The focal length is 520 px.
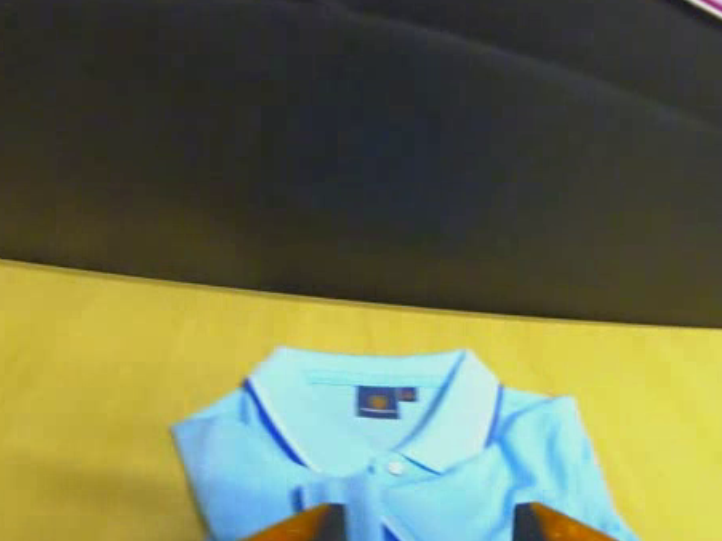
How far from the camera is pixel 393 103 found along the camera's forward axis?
11.33 inches

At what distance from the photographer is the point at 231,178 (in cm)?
32.6

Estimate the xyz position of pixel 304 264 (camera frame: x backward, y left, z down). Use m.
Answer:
(-0.384, 0.042, -0.005)

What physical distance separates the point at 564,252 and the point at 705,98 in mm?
171

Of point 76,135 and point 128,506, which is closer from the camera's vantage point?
point 128,506

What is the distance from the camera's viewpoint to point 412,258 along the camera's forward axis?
379 mm

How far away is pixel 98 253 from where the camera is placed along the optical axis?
0.376 m

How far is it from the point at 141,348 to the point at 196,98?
186 mm

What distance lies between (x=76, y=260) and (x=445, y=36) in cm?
33.6

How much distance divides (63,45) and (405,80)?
212 mm

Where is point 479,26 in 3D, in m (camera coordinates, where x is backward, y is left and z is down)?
(-0.254, -0.060, -0.155)

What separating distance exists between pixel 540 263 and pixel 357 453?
0.217 m

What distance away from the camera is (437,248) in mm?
372

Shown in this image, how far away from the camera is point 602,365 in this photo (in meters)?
0.373

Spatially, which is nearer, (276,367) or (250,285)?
(276,367)

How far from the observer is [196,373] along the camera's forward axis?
0.317m

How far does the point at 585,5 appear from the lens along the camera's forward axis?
24.3 cm

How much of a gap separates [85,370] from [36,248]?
150 mm

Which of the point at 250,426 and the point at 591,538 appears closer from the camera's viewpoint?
the point at 591,538

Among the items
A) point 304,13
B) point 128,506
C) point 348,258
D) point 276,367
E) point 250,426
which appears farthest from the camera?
point 348,258

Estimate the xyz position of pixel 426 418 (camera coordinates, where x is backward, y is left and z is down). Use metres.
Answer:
(-0.298, -0.037, 0.101)

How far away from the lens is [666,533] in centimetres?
22.3

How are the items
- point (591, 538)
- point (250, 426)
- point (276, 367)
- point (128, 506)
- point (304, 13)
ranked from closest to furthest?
point (591, 538) < point (128, 506) < point (304, 13) < point (250, 426) < point (276, 367)
